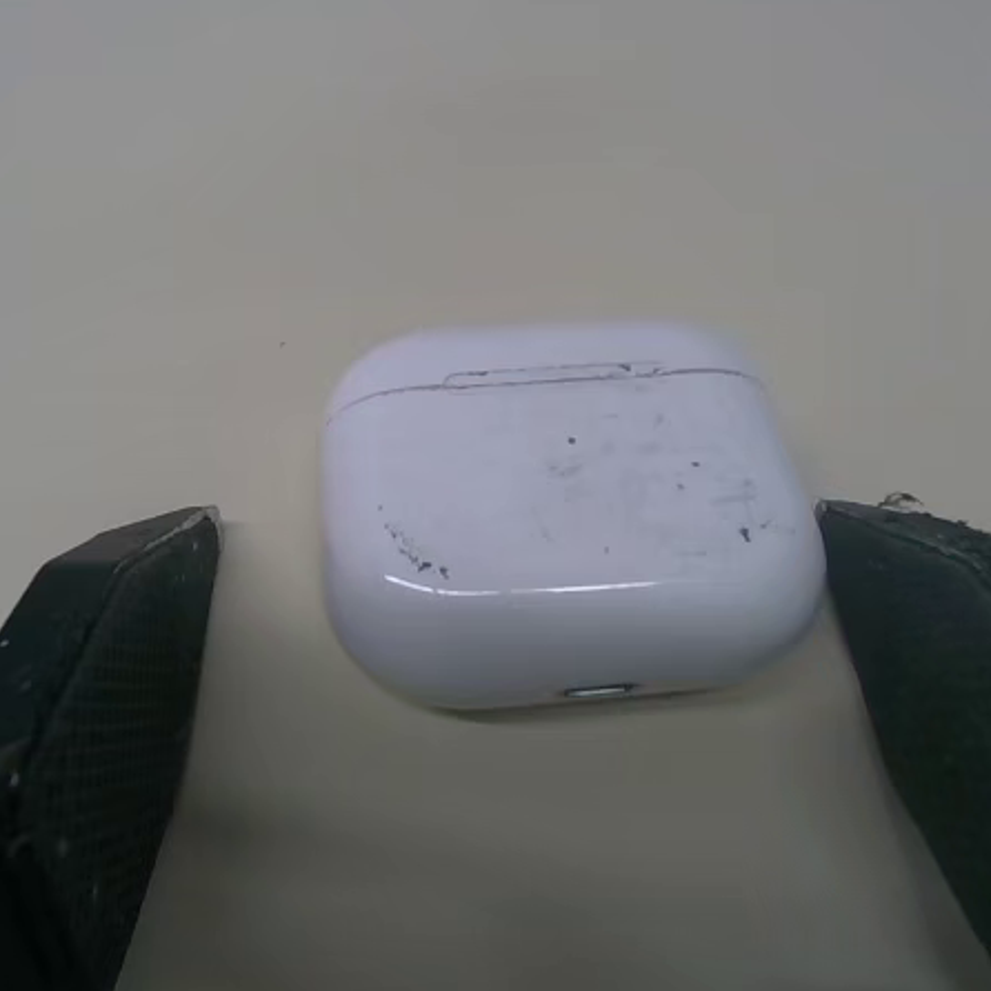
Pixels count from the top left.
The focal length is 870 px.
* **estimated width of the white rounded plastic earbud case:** 5.0 centimeters
